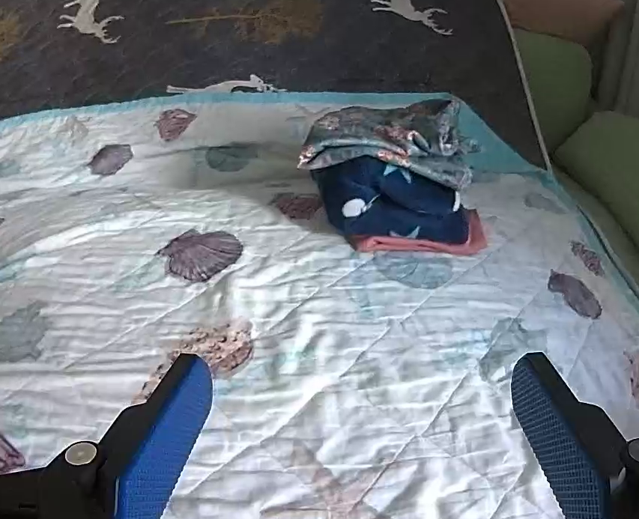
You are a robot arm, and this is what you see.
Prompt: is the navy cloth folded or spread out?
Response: It's folded up into a compact bundle.

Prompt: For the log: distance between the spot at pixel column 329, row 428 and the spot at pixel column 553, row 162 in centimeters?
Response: 119

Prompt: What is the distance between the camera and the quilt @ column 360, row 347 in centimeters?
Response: 41

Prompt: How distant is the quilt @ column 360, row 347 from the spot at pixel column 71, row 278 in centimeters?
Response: 33

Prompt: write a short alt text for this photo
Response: A small stack of folded fabric sits on a white seashell-print quilt, with two blue-padded gripper fingers in the foreground.

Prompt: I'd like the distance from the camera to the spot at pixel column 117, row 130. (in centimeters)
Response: 92

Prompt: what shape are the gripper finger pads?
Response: They're long and narrow, with rounded tips.

